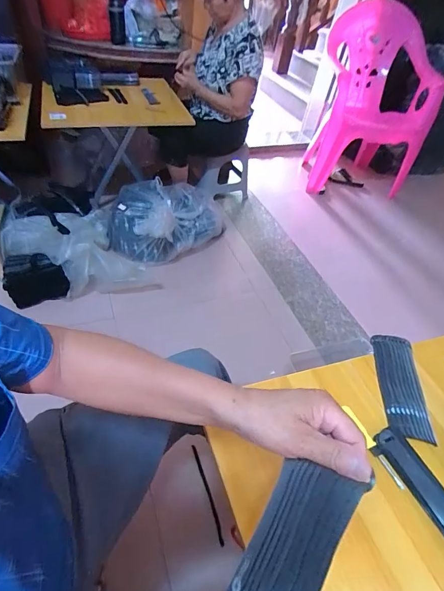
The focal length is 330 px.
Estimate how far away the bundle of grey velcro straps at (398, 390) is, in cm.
58.3
